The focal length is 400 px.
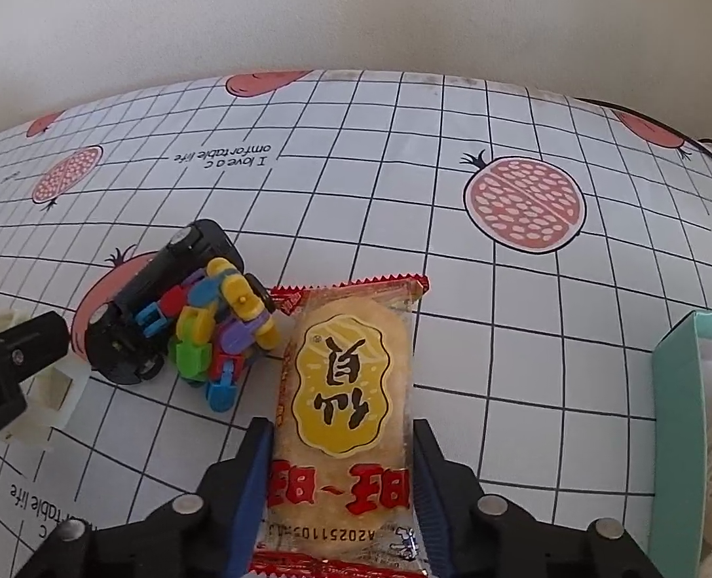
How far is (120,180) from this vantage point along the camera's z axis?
0.230 meters

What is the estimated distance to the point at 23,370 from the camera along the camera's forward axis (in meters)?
0.094

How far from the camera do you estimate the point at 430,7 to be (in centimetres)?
27.1

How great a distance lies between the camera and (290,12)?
298 millimetres

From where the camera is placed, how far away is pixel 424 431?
0.105 m

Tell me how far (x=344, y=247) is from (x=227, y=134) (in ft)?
0.428

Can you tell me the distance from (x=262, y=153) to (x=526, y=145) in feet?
0.500

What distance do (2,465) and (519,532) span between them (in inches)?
8.56

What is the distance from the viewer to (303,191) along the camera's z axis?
0.653 ft

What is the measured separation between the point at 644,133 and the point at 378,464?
28.0 centimetres

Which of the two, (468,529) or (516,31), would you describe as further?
(516,31)

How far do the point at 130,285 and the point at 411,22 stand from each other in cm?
30.3

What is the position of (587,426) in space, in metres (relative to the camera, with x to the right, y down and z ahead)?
(0.085, 0.048, 0.122)

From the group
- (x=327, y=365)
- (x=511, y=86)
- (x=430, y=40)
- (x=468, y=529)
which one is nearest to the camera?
(x=468, y=529)

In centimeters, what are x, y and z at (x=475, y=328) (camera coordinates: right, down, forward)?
(4.5, 1.5, 14.9)

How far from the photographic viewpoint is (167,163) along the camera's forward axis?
0.231 metres

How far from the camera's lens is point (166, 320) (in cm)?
12.8

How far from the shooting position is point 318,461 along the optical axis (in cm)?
10.1

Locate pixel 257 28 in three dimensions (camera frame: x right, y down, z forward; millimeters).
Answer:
(-88, -249, 315)

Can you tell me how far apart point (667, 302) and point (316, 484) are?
6.68 inches

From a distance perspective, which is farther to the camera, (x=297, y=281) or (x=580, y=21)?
(x=580, y=21)

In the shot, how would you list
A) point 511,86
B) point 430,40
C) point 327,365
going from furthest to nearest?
point 430,40 > point 511,86 > point 327,365

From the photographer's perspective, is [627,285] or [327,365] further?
[627,285]
